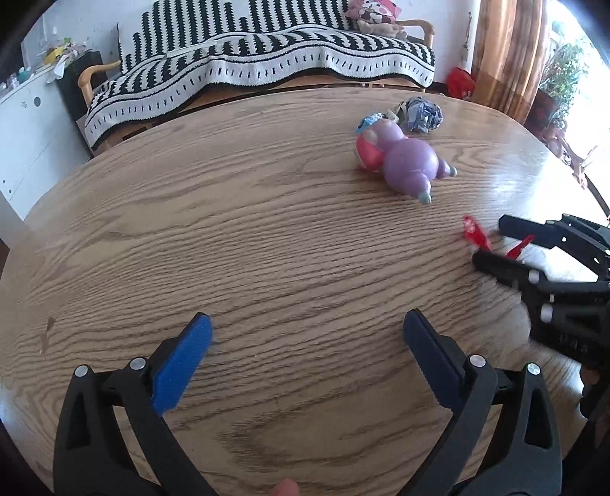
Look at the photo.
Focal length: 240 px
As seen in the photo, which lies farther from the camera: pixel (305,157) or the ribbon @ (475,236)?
Looks like pixel (305,157).
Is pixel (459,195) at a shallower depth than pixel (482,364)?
No.
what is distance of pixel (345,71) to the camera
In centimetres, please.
Roughly 74.7 cm from the viewpoint.
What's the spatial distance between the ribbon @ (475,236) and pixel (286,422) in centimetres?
Estimated: 16.0 cm.
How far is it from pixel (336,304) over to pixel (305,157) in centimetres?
Just about 12.9 cm.
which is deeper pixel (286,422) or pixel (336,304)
Pixel (336,304) is farther.
